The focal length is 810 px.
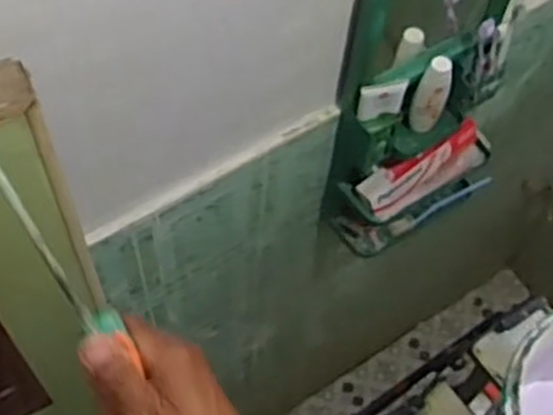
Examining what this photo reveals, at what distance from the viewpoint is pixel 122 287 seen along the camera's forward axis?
1121 mm

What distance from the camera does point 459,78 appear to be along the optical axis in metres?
1.160

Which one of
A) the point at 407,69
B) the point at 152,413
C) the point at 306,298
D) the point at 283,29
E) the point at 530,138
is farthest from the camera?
the point at 530,138

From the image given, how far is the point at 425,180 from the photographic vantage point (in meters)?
1.271

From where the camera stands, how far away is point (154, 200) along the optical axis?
0.987 m

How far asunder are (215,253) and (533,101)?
43.55 inches

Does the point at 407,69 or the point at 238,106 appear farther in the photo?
the point at 407,69

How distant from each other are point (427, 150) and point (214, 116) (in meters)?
0.419

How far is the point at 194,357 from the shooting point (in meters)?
0.461

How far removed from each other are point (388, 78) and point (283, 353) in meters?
0.954

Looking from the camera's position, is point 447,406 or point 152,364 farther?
point 447,406

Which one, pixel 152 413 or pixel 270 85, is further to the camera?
pixel 270 85

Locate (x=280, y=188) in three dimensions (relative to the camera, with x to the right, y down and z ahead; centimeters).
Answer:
(0.6, -2.8, 118.5)

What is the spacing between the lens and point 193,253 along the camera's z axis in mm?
1206

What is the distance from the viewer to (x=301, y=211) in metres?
1.328

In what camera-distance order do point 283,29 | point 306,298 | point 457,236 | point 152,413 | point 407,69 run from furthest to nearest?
1. point 457,236
2. point 306,298
3. point 407,69
4. point 283,29
5. point 152,413

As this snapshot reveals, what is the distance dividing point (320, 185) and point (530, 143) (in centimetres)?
102.2

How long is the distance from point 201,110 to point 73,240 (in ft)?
0.939

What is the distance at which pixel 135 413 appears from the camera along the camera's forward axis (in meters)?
0.431

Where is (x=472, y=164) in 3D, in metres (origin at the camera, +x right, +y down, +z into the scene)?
(0.316, -0.069, 1.319)

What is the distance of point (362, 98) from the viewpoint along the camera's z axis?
3.455 feet

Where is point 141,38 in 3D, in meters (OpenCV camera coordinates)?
(-0.130, -0.162, 0.771)

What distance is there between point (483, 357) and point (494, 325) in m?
0.030
